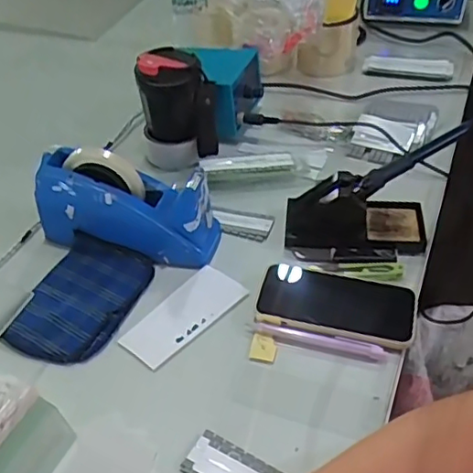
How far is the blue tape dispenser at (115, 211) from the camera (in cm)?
68.4
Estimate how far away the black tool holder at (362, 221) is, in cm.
67.6
